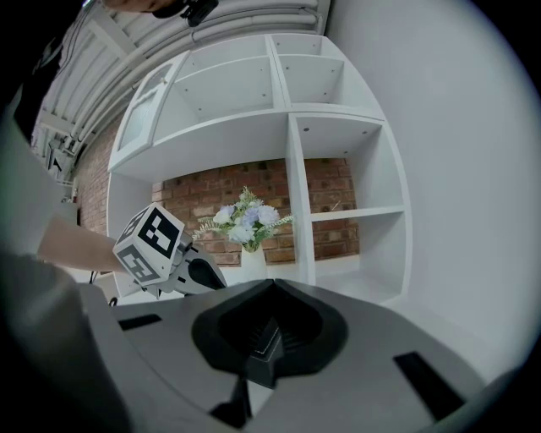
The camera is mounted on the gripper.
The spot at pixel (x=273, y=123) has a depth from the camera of 286 millimeters.
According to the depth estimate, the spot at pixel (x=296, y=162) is 257 millimeters from the camera.
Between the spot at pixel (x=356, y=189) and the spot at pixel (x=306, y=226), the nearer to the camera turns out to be the spot at pixel (x=306, y=226).
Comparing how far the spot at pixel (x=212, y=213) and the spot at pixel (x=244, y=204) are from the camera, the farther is the spot at pixel (x=212, y=213).
